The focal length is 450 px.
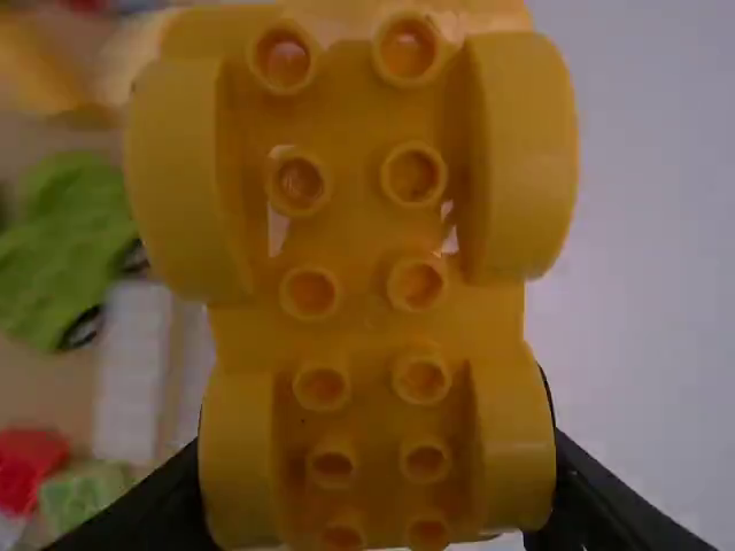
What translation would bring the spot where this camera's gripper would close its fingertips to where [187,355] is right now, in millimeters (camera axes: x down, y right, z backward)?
(4, -98, -135)

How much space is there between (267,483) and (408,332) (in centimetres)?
3.1

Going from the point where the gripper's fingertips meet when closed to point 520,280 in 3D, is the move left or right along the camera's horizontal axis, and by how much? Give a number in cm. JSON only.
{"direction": "right", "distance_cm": 2.2}

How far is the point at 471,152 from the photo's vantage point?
0.205ft

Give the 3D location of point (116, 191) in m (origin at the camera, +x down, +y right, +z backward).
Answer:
(-0.041, -0.121, -0.206)

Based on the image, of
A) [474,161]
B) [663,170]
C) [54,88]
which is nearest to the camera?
[474,161]

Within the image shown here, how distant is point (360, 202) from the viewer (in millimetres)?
66

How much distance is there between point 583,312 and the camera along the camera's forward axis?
23.6 centimetres

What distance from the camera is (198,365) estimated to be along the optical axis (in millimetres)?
233

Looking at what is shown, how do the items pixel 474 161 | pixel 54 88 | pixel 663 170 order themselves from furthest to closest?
pixel 663 170 > pixel 54 88 > pixel 474 161

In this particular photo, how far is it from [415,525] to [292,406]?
0.101 feet

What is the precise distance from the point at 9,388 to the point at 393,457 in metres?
0.260

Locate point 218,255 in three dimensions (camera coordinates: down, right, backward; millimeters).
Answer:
(-3, -22, -61)

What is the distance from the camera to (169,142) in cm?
5.6

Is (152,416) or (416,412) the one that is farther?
(152,416)

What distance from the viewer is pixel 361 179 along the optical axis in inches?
2.57

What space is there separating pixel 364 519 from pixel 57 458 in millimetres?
223

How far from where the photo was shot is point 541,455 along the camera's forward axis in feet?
0.216

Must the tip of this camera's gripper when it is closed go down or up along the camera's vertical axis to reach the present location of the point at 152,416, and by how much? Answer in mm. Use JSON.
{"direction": "down", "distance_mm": 36}

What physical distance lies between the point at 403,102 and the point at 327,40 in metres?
0.014

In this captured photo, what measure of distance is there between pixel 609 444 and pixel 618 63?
0.658 ft

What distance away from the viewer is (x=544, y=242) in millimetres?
63

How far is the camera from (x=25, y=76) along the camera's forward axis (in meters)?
0.209

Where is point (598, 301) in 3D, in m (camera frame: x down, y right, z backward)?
(0.011, 0.117, -0.236)

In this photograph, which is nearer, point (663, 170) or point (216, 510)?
point (216, 510)

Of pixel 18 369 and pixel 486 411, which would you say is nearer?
pixel 486 411

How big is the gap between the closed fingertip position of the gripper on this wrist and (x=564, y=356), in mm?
175
